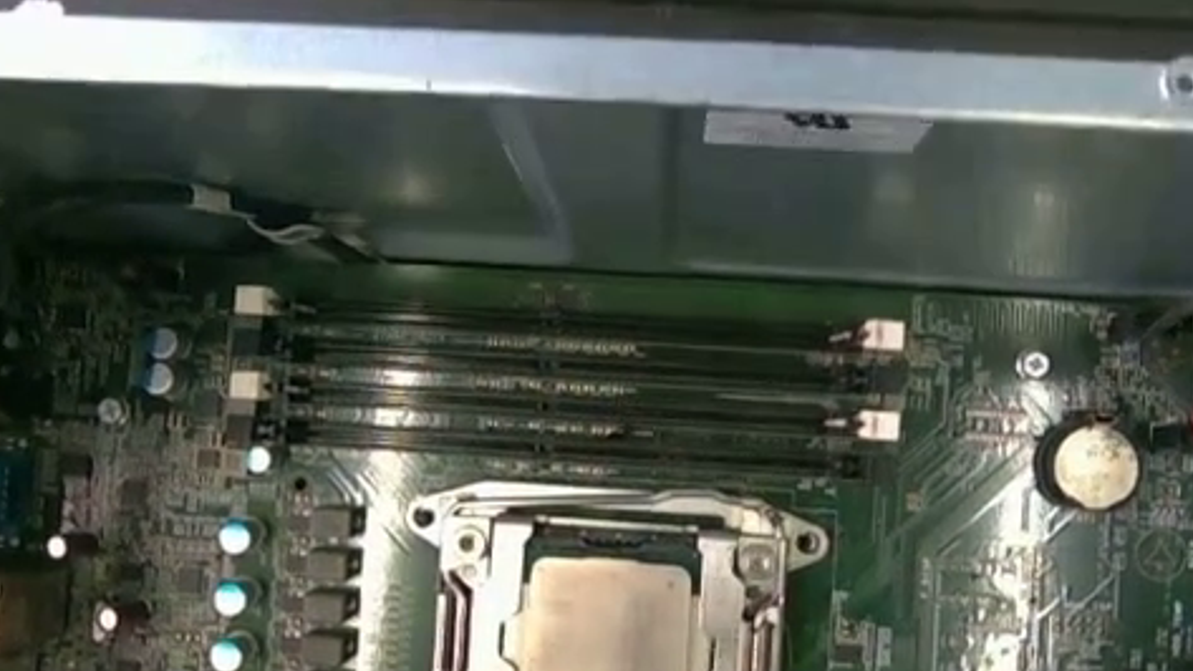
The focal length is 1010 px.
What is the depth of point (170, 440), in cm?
25.2
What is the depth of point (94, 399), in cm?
25.3
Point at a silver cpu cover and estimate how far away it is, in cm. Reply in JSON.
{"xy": [462, 624], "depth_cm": 24.1}
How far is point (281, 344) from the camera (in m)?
0.24
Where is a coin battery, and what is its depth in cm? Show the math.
Position in the image: (1095, 465)
Edge pixels: (1087, 412), (1087, 510)
Apparent span = 510 − 412 = 98 px
Physical span ≈ 2.3 cm
Distance = focal length × physical span / apparent span = 1010 × 2.3 / 98 = 23.7 cm
